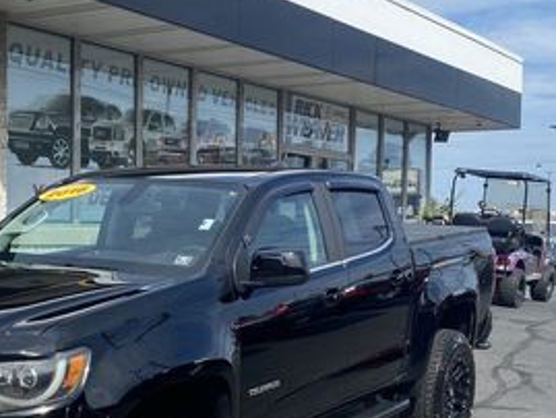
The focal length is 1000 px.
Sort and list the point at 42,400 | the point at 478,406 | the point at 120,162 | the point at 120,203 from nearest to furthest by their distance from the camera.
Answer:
1. the point at 42,400
2. the point at 120,203
3. the point at 478,406
4. the point at 120,162

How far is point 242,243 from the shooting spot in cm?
484

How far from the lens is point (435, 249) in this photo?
23.4 feet

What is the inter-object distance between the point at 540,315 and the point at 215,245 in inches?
551

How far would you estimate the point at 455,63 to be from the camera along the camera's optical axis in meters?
20.4

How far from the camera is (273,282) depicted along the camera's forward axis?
474cm

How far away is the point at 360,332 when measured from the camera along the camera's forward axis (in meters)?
5.80

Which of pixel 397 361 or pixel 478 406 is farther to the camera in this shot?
pixel 478 406

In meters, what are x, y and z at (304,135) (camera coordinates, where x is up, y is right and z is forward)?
(1.35, 0.49, 18.72)

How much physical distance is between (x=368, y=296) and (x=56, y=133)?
771 cm

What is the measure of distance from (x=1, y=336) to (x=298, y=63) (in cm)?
1179

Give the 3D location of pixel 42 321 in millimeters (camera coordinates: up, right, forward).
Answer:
(-423, -887, 3686)

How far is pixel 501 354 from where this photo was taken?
40.9ft

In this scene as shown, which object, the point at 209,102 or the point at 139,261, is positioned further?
the point at 209,102

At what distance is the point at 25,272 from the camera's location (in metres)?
4.73

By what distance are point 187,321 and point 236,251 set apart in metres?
0.64

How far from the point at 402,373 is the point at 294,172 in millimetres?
1675

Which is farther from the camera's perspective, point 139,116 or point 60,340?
point 139,116

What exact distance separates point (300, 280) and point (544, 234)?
19.0m

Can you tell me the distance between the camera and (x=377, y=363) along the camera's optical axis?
6.08 m

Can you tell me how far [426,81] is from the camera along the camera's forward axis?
19073 mm

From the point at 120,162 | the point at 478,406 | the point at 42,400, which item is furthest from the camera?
the point at 120,162

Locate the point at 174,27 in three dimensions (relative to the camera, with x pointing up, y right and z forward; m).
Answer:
(2.25, -1.30, 12.52)
